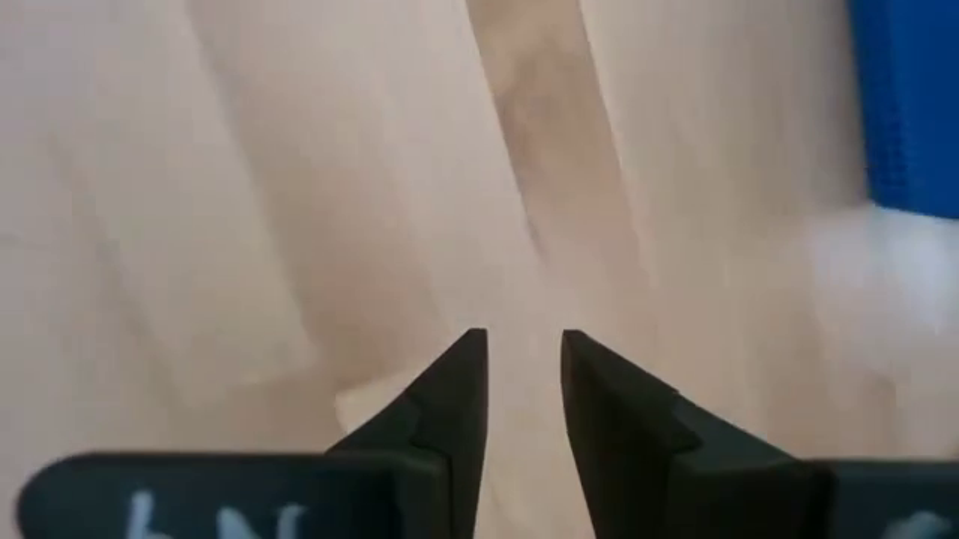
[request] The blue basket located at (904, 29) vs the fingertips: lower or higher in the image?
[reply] higher
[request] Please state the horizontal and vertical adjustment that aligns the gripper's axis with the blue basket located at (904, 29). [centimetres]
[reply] right 17.1 centimetres, up 8.0 centimetres
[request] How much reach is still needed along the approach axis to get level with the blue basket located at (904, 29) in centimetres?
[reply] 13.2 centimetres
